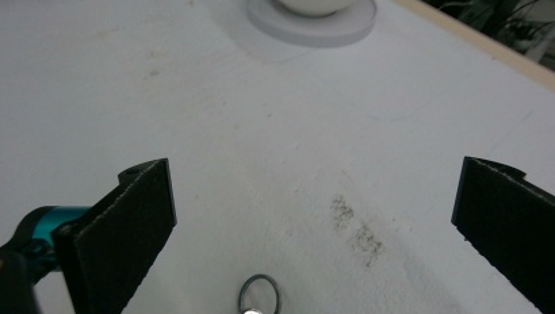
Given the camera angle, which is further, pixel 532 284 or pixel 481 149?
pixel 481 149

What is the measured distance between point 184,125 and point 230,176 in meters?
0.068

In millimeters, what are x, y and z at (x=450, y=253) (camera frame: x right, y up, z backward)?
(119, -67, -201)

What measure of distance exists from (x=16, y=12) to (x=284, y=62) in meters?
0.318

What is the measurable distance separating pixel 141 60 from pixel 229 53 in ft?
0.297

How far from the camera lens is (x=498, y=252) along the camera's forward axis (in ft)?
0.250

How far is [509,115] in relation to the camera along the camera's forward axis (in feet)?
0.941

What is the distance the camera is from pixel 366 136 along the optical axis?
26.0 cm

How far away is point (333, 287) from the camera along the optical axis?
0.184 meters

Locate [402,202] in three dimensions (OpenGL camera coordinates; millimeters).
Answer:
(96, -35, -223)

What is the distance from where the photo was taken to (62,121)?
0.824ft

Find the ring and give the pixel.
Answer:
(259, 293)

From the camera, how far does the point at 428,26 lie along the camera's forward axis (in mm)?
377

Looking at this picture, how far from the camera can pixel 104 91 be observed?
27.4cm

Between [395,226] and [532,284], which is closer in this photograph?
[532,284]

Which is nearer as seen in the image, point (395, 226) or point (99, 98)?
point (395, 226)

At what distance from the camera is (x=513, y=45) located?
144.3 centimetres

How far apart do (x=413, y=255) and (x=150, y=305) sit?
0.560 ft
